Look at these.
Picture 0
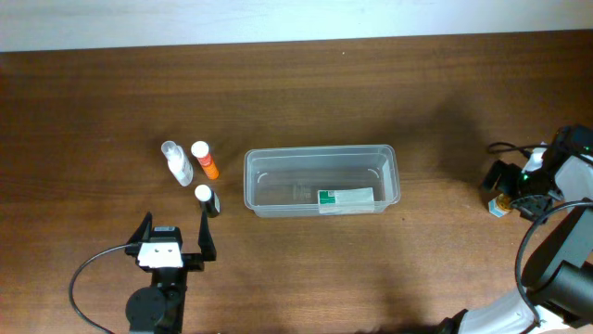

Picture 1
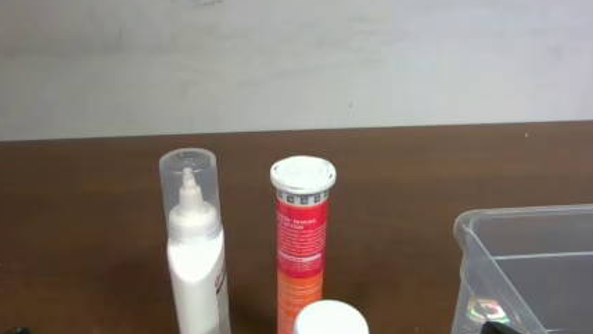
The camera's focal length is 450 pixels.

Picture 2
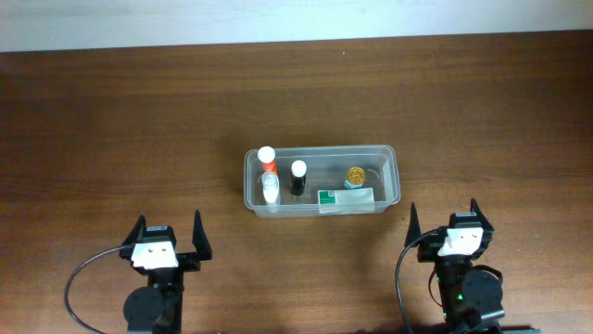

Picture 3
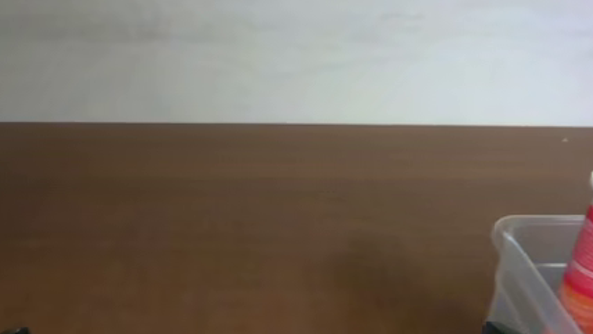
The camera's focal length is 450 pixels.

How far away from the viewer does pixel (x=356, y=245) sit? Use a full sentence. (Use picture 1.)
Pixel (x=356, y=245) lies at roughly 407 mm from the camera.
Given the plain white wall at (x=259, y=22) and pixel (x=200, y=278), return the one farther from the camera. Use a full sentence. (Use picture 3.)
Comparing the plain white wall at (x=259, y=22) with pixel (x=200, y=278), the object at greater depth is the plain white wall at (x=259, y=22).
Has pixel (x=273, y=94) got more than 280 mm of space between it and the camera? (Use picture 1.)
Yes
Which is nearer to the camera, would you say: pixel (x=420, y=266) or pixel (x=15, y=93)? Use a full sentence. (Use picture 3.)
Looking at pixel (x=420, y=266) and pixel (x=15, y=93), what sits nearer the lens is pixel (x=420, y=266).
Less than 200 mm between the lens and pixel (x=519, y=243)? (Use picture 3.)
No
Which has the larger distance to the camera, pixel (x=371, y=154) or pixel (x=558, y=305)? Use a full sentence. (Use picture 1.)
Ranking pixel (x=371, y=154) and pixel (x=558, y=305) by depth, the farther comes out as pixel (x=371, y=154).
